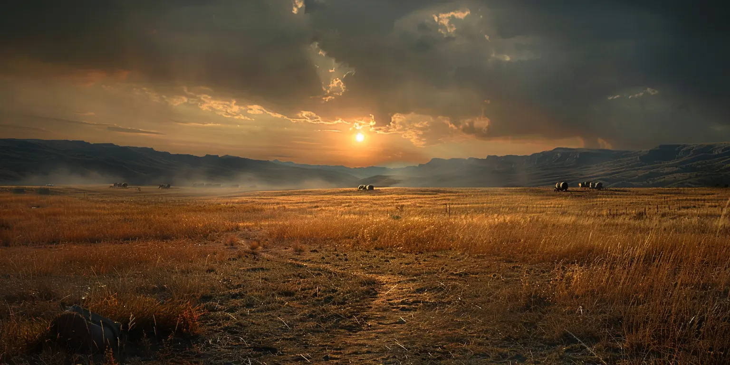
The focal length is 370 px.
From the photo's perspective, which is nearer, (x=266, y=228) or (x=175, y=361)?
(x=175, y=361)

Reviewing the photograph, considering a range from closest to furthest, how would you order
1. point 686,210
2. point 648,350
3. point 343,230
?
point 648,350, point 343,230, point 686,210

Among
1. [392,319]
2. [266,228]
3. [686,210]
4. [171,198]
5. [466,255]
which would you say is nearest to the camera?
[392,319]

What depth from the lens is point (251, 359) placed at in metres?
5.45

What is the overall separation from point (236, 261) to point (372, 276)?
5.06 meters

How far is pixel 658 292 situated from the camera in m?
6.87

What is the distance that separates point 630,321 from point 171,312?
7.40m

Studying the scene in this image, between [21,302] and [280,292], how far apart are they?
187 inches

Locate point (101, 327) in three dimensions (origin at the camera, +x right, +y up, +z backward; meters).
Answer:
(-3.63, -2.00, -5.16)

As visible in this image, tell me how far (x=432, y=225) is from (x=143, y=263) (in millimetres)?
11936

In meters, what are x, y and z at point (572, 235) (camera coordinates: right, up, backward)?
(7.54, -1.94, -13.58)

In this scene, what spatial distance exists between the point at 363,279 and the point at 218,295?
11.8 feet

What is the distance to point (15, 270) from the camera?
1012 cm

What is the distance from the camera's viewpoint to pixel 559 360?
5.16m

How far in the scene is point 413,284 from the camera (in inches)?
369

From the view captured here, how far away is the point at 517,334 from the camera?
5965 mm

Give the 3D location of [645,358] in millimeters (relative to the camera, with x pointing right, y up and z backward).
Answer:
(3743, -2346, -5000)

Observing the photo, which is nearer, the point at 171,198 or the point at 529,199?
the point at 529,199

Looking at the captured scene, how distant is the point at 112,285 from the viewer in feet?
27.5

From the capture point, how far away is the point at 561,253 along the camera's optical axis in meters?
11.5

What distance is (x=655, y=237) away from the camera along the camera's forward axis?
11977 mm

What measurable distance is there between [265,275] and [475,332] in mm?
6128

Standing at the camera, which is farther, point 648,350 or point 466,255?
point 466,255
